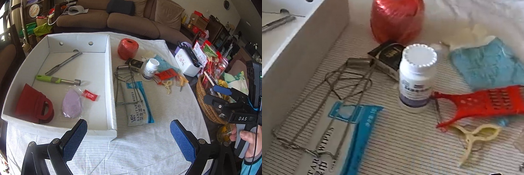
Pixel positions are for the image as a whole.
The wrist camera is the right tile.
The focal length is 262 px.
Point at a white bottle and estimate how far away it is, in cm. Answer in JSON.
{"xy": [416, 77], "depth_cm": 32.2}
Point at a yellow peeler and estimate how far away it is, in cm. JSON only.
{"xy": [470, 137], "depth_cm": 33.7}
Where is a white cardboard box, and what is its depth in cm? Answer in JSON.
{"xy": [285, 77], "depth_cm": 34.6}
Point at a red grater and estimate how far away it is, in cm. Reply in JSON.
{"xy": [492, 102], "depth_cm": 34.9}
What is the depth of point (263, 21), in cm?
54.0
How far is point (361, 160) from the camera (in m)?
0.34
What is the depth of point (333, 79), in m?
0.42
